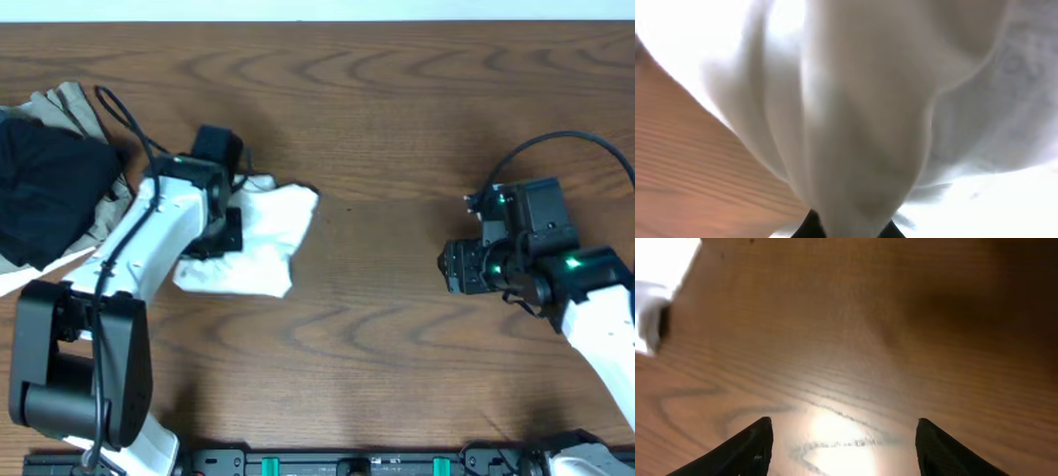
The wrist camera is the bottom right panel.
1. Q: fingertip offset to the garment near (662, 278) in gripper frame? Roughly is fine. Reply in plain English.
8 inches to the left, 2 inches up and 7 inches forward from the fingertips.
